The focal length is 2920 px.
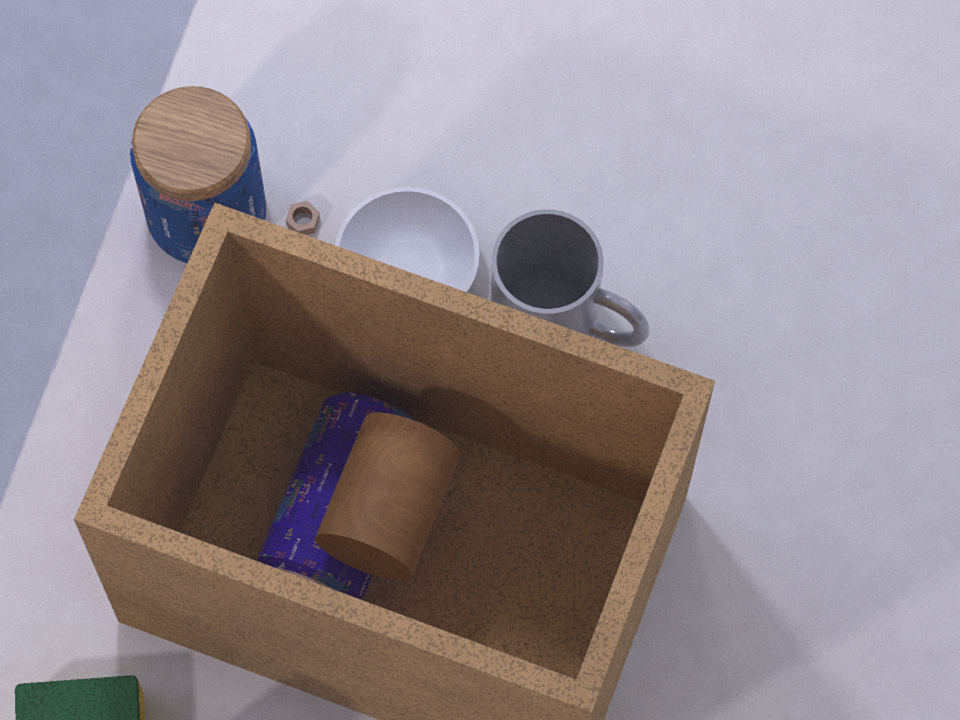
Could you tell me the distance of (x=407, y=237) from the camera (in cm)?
187.6

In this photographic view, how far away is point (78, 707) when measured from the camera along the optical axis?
68.27 inches

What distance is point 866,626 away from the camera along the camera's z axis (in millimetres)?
1795

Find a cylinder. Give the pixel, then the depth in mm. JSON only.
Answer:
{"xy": [388, 496], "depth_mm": 1692}

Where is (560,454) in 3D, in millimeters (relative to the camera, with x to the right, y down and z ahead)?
(49, 58, 1791)

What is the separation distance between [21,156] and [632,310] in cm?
115.1

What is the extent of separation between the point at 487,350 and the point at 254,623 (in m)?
0.20

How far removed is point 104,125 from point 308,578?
1.15 meters

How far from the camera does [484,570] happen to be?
1803mm

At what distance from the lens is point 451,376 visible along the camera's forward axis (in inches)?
68.18

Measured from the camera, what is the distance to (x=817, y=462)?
1831 millimetres

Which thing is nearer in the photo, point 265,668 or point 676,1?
point 265,668

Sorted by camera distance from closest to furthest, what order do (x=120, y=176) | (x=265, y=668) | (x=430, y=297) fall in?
(x=430, y=297) < (x=265, y=668) < (x=120, y=176)

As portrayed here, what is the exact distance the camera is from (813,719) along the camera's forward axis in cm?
177.5

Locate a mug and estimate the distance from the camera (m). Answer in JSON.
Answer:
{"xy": [559, 276], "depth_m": 1.868}

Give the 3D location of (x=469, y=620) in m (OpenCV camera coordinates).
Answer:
(-0.006, 0.160, 1.792)

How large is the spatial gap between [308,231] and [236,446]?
0.495 feet

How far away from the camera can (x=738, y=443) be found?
1.83m
